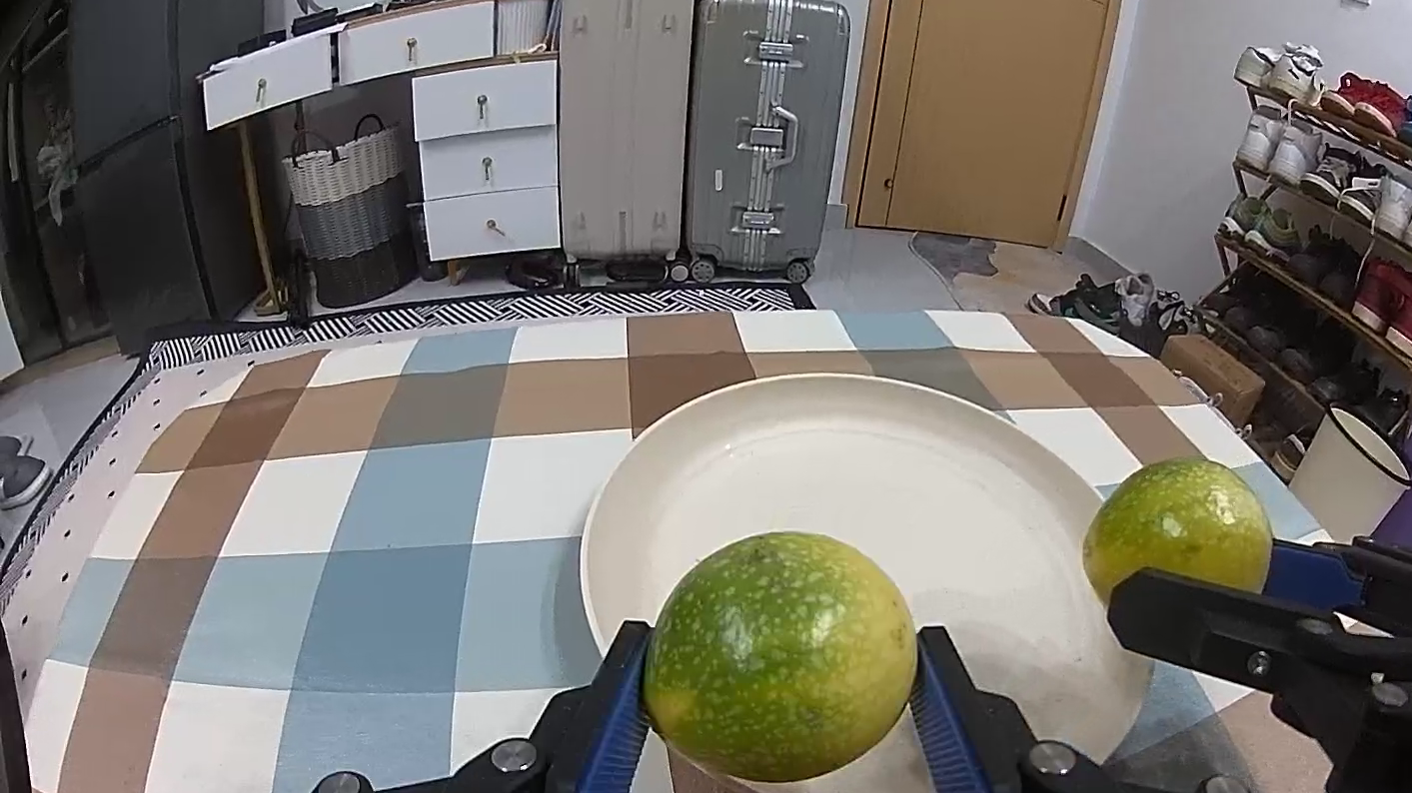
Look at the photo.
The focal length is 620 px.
Check whether the width of the green fruit is under 7.5 cm. Reply YES or NO. YES
What's the distance from my viewpoint to the checked worktop? No need to be exact. 24 cm
What's the camera depth reading for the white round plate? No need to be exact. 32 cm
